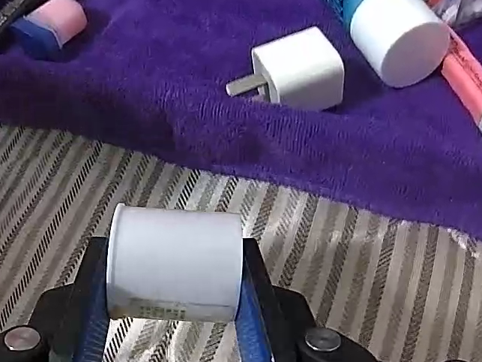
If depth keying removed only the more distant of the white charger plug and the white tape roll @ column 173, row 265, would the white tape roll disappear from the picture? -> no
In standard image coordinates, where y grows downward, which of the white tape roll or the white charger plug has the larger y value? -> the white tape roll
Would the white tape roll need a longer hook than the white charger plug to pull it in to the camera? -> no
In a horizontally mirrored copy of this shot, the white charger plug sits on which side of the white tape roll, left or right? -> left
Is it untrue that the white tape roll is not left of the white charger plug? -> yes
